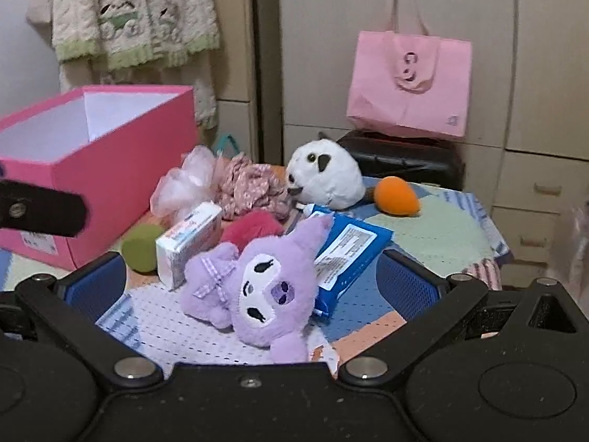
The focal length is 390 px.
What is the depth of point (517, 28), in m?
0.83
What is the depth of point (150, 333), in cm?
25.9
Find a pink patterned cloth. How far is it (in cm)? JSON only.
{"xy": [251, 185], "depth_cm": 37.5}
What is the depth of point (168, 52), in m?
1.17
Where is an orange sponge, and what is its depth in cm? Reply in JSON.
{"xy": [394, 197], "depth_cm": 39.4}
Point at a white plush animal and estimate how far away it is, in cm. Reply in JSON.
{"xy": [321, 173], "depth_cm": 39.7}
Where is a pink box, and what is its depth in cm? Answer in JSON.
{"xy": [105, 145], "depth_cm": 34.6}
